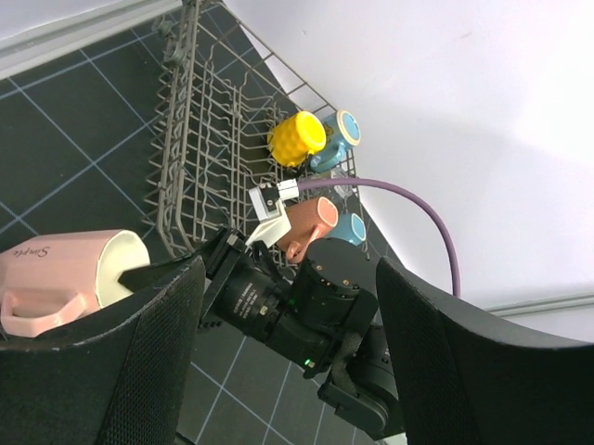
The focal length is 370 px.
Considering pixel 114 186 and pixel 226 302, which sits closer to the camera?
pixel 226 302

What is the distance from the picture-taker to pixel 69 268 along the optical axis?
0.281 m

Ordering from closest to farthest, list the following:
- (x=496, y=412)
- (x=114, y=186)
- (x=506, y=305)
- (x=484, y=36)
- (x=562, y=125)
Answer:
(x=496, y=412) → (x=114, y=186) → (x=484, y=36) → (x=562, y=125) → (x=506, y=305)

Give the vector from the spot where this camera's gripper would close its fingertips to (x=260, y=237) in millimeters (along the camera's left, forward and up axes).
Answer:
(32, 198, 6)

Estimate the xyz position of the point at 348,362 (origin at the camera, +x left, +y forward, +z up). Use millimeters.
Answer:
(-41, 296, -112)

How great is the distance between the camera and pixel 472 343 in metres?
0.072

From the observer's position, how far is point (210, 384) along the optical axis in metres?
0.470

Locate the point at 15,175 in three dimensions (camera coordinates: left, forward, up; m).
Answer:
(0.289, 0.368, 0.050)

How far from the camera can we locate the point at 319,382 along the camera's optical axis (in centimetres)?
63.8

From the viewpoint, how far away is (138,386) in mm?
87

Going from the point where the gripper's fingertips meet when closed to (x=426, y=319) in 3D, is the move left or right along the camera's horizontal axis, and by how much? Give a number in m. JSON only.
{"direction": "right", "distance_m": 0.037}

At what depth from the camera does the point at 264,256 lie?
0.349 meters

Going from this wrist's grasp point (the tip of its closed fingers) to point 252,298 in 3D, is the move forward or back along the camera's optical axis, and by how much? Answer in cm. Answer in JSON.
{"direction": "forward", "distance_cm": 16.6}

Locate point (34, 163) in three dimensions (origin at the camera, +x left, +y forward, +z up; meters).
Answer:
(0.282, 0.386, 0.065)

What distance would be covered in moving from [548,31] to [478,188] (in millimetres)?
356

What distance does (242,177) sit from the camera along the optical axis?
635 millimetres

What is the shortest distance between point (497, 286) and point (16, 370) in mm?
1224

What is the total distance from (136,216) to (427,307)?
1.433 ft

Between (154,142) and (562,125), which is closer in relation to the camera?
(154,142)

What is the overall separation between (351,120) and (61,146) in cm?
55.0

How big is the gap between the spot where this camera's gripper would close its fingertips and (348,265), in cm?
13.4

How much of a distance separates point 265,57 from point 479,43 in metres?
0.442

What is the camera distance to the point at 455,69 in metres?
0.740

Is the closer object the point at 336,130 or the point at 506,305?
the point at 336,130

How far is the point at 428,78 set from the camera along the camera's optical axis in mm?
765

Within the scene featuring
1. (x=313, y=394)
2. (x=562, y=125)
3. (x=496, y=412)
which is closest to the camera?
(x=496, y=412)

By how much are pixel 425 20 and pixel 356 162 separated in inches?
13.82
